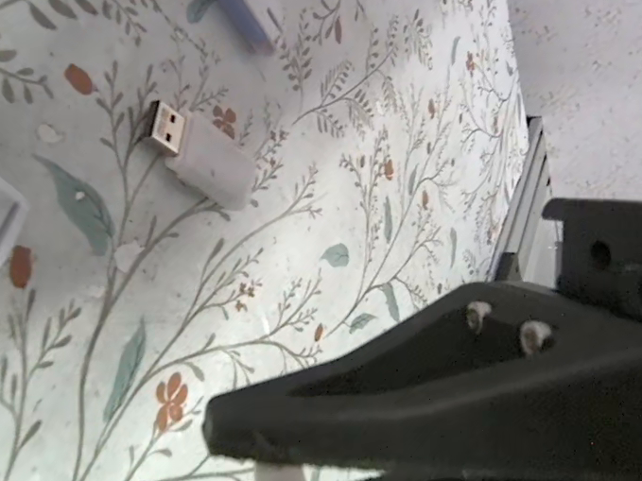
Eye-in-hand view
Of the spot at pixel column 362, row 420 and the spot at pixel column 385, row 232, which is a longer way from the camera? The spot at pixel column 385, row 232.
what depth is the spot at pixel column 372, row 181 at
(Unit: centimeters) 31.6 centimeters.
Estimate the camera's range to the spot at pixel column 171, row 330. (Unit: centimeters) 19.3 centimeters.
How far into the scene is the spot at pixel column 142, row 388, counting from the camera (centimeters)? 18.3 centimeters.
Along the viewing direction, how far away is the spot at pixel column 296, row 177 (centimeters)? 25.6 centimeters.
How far do you reckon the spot at pixel column 296, row 177 is from the spot at pixel column 362, row 420 (centimeters)? 16.2 centimeters.
I'd like the distance from the camera to the spot at pixel column 312, row 257. (Unit: centimeters) 26.5 centimeters.
